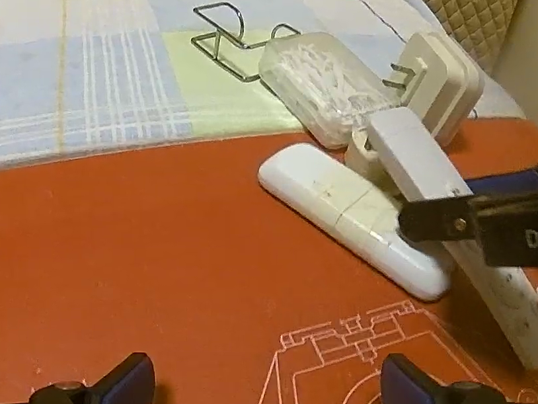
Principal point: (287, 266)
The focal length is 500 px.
> Identify the white taped remote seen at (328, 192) and give its position relative to the camera as x, y, z in millimetres, using the axes x right, y down, z forward.
[29, -25, 248]
